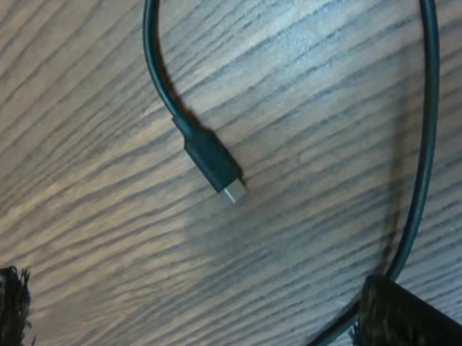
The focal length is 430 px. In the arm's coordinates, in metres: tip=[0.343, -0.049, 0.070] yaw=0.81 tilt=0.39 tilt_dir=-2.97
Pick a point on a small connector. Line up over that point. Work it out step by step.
Small connector: at (216, 163)
Where the gripper would land: (263, 187)
Gap right in the image ≈ -0.018 m
Gap up in the image ≈ 0.009 m
Image right, in the arm's axes = (cos(yaw), sin(yaw)) = (cos(0.81), sin(0.81)) = (0.689, 0.724)
Image up, in the arm's axes = (-sin(yaw), cos(yaw)) = (-0.724, 0.689)
Move = gap right × image right + gap up × image up = -0.018 × (0.689, 0.724) + 0.009 × (-0.724, 0.689) = (-0.019, -0.007) m
Goal = tip + move = (0.343, -0.049) + (-0.019, -0.007) = (0.324, -0.056) m
Distance to move = √((-0.019)² + (-0.007)²) = 0.02025 m
Lined up already (within 0.02 m)? 0.02025 ≥ 0.02, so no
